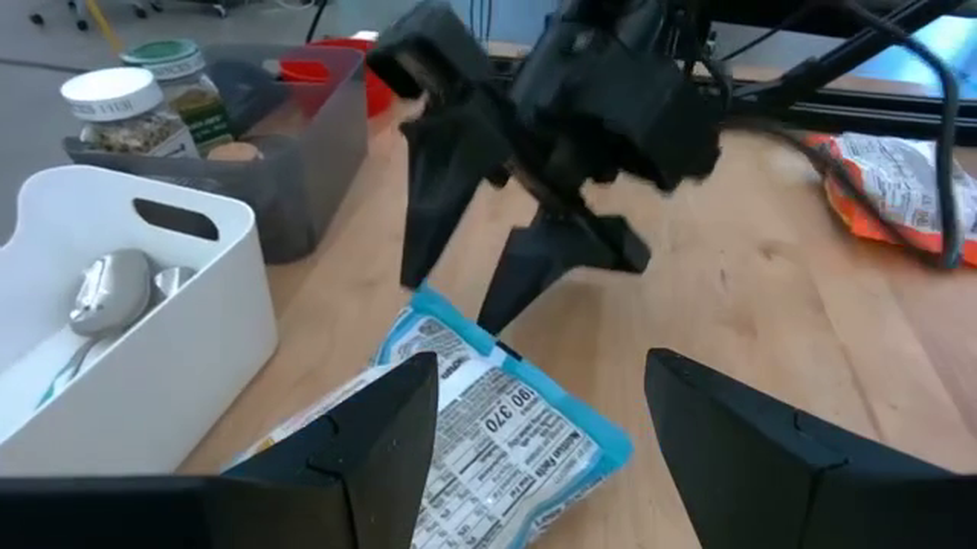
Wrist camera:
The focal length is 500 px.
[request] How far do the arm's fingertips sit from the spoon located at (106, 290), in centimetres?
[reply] about 27.5 cm
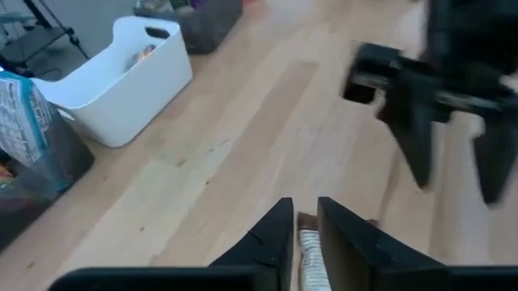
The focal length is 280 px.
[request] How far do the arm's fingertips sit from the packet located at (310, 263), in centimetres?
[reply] about 15.1 cm
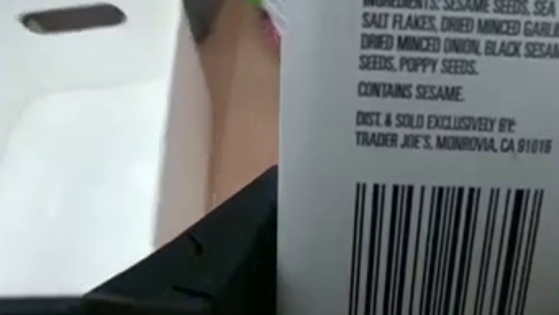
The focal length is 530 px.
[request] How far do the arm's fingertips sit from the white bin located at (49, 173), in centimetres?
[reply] about 26.8 cm
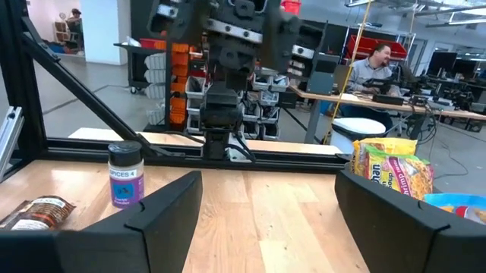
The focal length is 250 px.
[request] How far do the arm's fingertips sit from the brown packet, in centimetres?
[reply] about 36.5 cm
